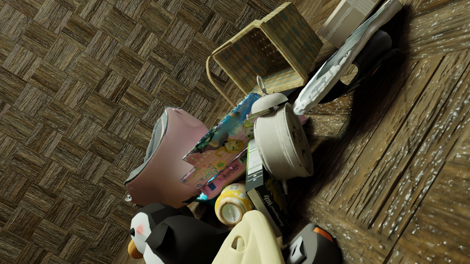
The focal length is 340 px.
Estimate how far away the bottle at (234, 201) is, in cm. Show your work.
Edges: (215, 213), (245, 186)
Actual span ≈ 7.2 cm
Span in the image = √((245 - 215)² + (213 - 186)²) = 40 px
Depth = focal length × actual span / span in the image = 340 × 7.2 / 40 = 61.2 cm
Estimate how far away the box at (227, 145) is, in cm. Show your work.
Edges: (260, 95), (186, 185)
Actual span ≈ 20.5 cm
Span in the image = √((260 - 186)² + (185 - 95)²) = 117 px
Depth = focal length × actual span / span in the image = 340 × 20.5 / 117 = 59.6 cm
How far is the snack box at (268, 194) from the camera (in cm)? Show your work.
Edges: (252, 139), (285, 236)
Actual span ≈ 14.7 cm
Span in the image = √((285 - 252)² + (236 - 139)²) = 102 px
Depth = focal length × actual span / span in the image = 340 × 14.7 / 102 = 49.0 cm
